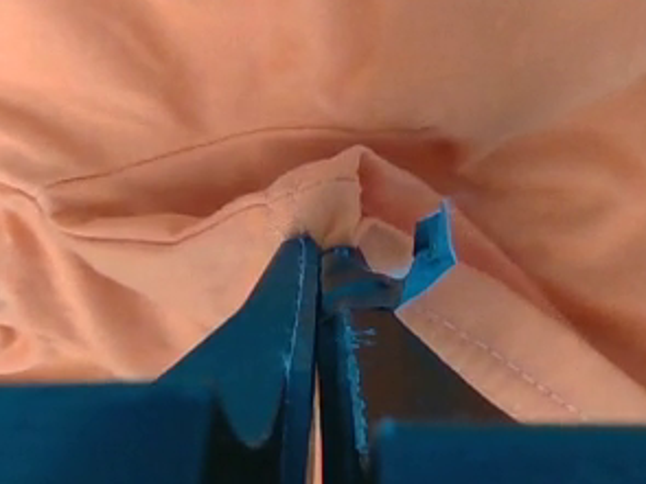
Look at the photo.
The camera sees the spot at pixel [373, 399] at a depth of 3 inches.
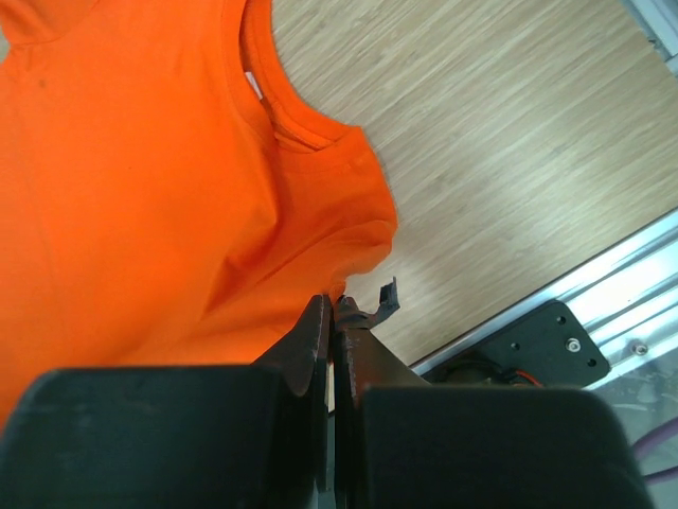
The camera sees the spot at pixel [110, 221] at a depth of 16 inches.
